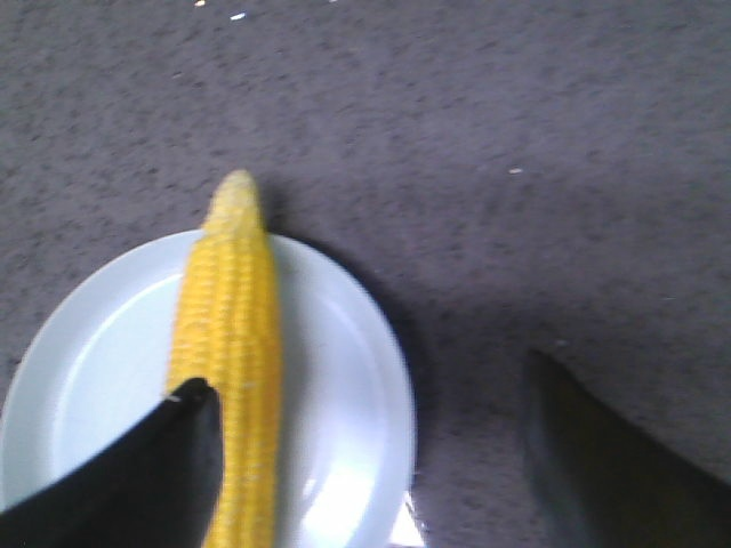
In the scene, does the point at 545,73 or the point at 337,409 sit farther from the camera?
the point at 545,73

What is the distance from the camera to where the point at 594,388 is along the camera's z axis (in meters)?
0.245

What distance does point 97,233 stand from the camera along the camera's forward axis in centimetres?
28.6

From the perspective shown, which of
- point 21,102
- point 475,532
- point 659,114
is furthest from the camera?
point 21,102

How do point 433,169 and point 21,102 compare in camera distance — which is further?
point 21,102

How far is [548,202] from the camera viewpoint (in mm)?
264

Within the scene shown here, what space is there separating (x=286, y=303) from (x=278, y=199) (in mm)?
52

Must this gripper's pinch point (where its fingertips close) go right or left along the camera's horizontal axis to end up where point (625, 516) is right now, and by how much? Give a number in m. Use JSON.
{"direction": "right", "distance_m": 0.032}

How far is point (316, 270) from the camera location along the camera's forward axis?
0.251 metres

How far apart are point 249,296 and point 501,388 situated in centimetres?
11.8

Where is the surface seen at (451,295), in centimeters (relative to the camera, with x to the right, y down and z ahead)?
(4.2, 1.6, 26.0)

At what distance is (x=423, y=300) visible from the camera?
0.261 m

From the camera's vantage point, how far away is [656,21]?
0.276 metres

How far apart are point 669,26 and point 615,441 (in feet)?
0.858

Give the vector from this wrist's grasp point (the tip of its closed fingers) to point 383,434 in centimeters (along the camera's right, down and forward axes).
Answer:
(0.6, 4.3, 12.6)

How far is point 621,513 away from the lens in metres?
0.077

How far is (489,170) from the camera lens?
0.887 ft

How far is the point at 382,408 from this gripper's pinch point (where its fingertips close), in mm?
131

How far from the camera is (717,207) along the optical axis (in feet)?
0.836

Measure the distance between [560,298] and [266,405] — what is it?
13.7 cm

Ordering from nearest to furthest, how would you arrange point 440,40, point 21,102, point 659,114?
point 659,114, point 440,40, point 21,102

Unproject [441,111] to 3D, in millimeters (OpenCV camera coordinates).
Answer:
(39, -74, 279)

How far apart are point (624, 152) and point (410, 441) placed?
0.165m

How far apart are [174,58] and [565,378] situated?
0.272m

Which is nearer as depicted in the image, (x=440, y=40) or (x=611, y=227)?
(x=611, y=227)

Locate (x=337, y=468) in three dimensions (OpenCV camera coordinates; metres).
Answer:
(-0.011, 0.092, 0.249)

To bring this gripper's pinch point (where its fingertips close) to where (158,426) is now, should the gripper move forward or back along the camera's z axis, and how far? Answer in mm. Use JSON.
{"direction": "back", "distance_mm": 25}
